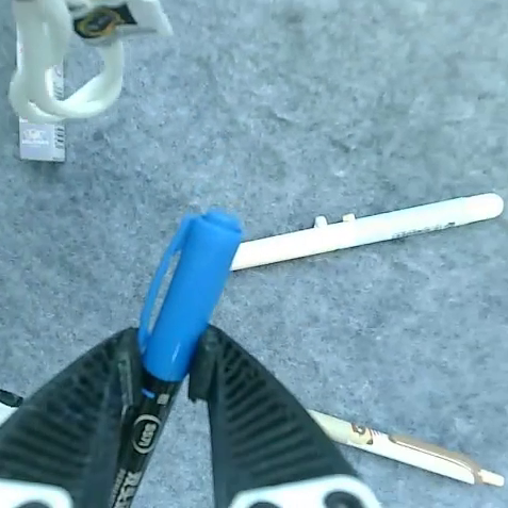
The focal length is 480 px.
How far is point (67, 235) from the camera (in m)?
0.24
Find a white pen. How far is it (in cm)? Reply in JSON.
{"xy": [372, 229], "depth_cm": 21.1}
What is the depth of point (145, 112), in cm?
22.1
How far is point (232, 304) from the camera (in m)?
0.23
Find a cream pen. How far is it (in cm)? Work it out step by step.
Pixel: (393, 444)
Opposite edges: (401, 463), (409, 437)
Size in pixels = sqrt((409 - 401)^2 + (463 - 437)^2) = 27 px
Real size ≈ 1.2 cm
Depth = focal length * real size / size in pixels = 480 * 1.2 / 27 = 21.3 cm
